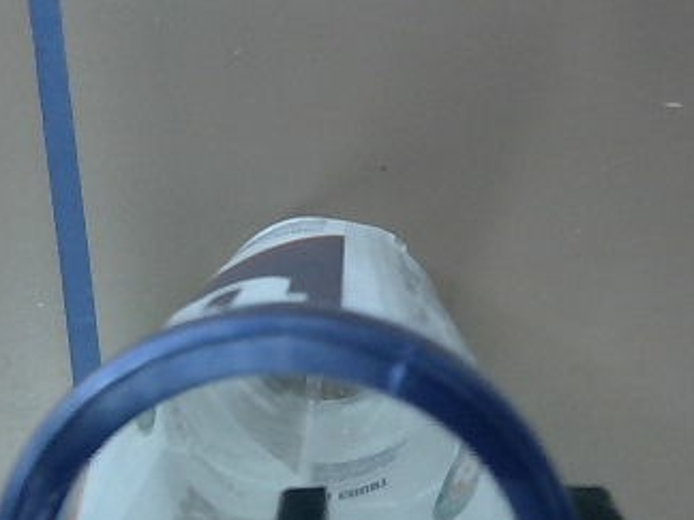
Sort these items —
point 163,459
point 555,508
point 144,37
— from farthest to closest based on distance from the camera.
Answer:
point 144,37 → point 163,459 → point 555,508

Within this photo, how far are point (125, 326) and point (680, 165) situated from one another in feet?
0.636

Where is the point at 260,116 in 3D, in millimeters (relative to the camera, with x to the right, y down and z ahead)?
(-28, -47, 331)

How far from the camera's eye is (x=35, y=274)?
33.3cm

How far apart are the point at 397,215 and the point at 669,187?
9.3cm

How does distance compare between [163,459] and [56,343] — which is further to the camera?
[56,343]

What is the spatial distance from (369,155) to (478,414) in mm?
208

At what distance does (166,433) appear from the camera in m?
0.194

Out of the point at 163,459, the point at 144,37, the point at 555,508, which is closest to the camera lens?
the point at 555,508

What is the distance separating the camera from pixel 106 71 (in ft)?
1.078

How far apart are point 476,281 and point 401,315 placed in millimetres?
141

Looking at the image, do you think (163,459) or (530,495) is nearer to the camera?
(530,495)

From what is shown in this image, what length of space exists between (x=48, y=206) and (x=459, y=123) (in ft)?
0.452

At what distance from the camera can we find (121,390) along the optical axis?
142 mm

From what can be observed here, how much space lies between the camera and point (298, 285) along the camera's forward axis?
0.179 metres

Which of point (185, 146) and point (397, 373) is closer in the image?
point (397, 373)

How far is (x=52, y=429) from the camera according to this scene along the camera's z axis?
0.142m

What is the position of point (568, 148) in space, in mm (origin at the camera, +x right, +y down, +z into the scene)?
(74, -37, 335)

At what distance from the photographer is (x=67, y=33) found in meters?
0.327

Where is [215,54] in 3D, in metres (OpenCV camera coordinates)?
(-0.043, -0.066, 0.329)

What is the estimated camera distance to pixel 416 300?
257 mm

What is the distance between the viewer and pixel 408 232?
0.335 metres

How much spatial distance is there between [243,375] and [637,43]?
23.9 cm
